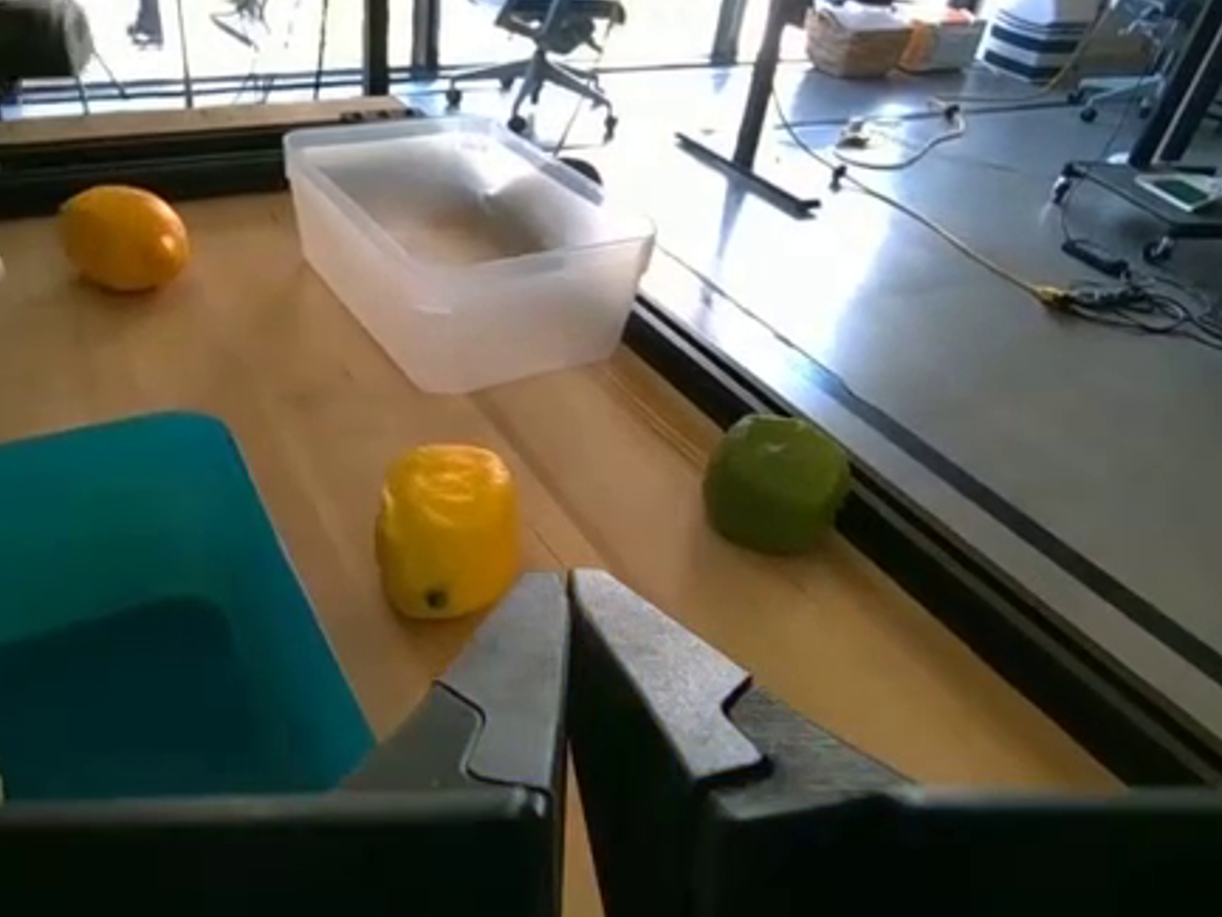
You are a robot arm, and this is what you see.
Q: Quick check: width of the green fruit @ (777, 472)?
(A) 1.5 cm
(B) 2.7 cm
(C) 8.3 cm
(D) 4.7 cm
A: (D)
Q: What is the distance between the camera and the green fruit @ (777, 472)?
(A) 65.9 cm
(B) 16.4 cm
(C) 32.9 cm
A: (C)
